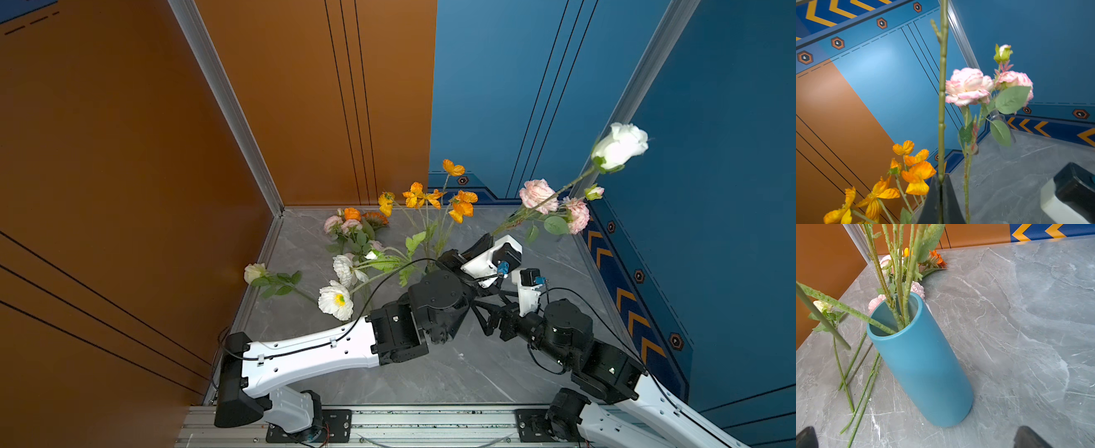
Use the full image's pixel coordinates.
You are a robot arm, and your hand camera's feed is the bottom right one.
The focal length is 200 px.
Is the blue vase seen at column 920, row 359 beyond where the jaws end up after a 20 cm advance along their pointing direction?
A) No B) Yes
A)
